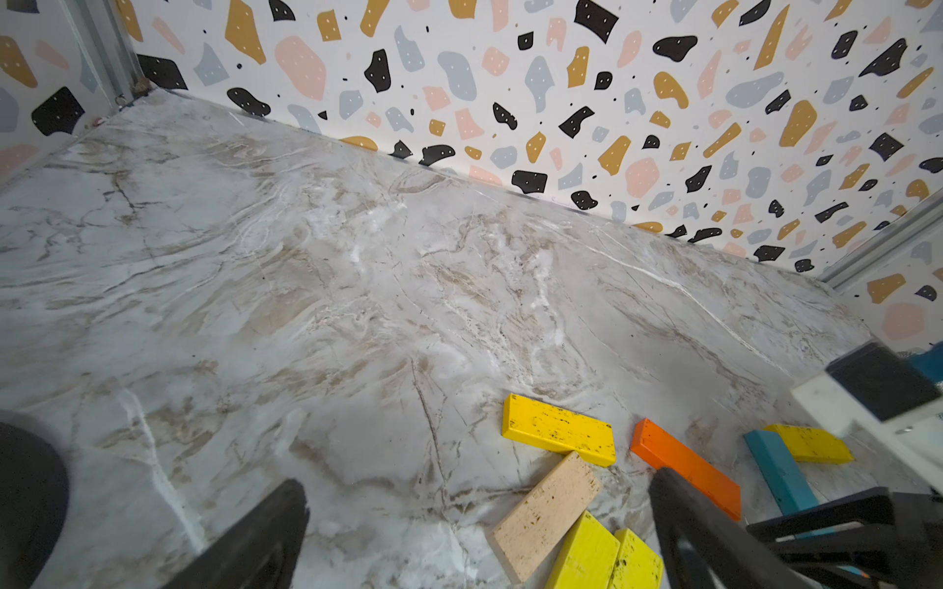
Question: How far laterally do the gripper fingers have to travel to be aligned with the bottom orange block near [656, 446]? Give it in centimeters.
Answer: 15.7 right

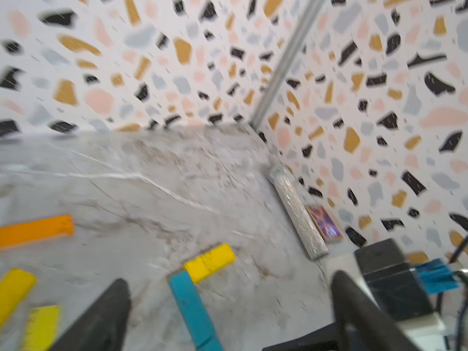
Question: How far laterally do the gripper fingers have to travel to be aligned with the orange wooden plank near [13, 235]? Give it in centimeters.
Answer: 27.4 left

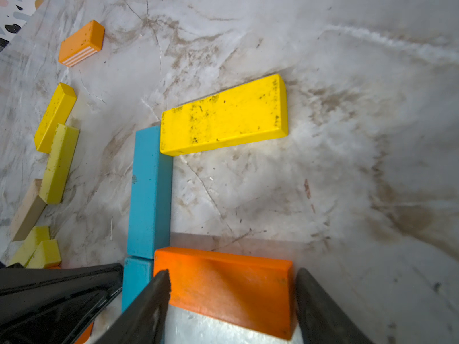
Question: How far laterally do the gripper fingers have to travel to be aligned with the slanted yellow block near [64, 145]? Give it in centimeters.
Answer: 20.3 left

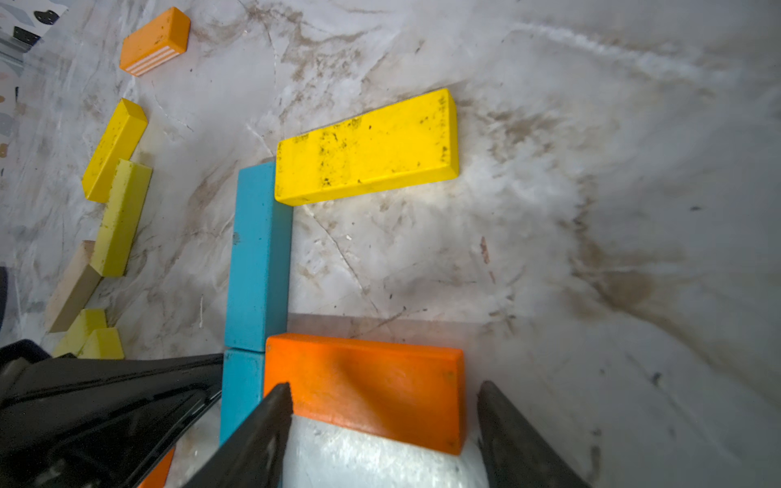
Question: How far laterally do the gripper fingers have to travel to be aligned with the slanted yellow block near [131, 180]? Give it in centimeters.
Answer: 20.7 left

